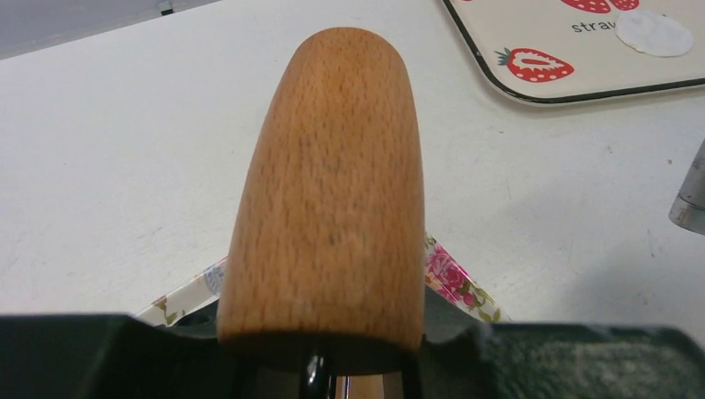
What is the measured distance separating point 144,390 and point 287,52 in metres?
0.356

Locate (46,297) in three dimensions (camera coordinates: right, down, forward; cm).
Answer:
(-18.7, 6.0, 23.6)

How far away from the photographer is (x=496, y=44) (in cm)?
36.1

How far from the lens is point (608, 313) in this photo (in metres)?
0.232

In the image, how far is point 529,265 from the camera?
0.817ft

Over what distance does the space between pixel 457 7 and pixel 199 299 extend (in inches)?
14.20

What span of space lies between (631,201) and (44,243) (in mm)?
409

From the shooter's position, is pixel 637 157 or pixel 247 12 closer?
pixel 637 157

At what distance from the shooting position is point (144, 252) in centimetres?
25.2

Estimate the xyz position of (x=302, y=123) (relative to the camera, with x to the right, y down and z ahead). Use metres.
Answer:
(-0.009, -0.014, 0.072)

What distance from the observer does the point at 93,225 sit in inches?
10.31

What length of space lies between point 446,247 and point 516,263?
0.153 feet

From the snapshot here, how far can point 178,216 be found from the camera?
0.266 m

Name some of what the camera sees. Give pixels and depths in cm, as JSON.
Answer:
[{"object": "wooden roller", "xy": [331, 182], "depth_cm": 6.4}]

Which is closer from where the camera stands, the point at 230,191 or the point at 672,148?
the point at 230,191

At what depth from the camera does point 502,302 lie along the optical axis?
0.236 m

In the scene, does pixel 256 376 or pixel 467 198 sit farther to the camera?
pixel 467 198

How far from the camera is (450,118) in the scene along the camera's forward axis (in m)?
0.316
